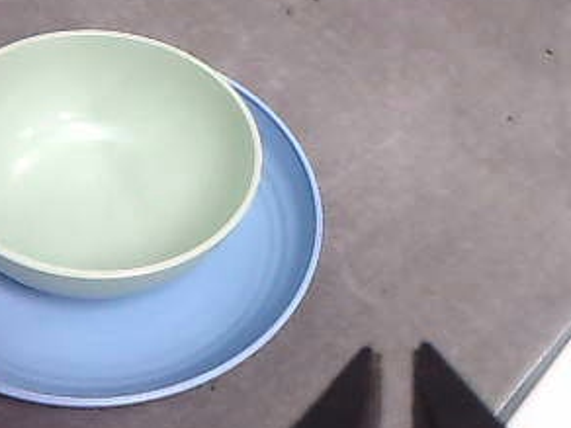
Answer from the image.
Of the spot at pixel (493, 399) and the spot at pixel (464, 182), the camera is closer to the spot at pixel (493, 399).
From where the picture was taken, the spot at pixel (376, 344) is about 17.2 inches away.
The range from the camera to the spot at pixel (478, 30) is 23.2 inches.
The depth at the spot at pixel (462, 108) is 21.3 inches.
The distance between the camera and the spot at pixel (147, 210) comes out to 17.6 inches.
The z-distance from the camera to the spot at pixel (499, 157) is 20.6 inches.
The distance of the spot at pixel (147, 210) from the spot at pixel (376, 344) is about 5.1 inches.
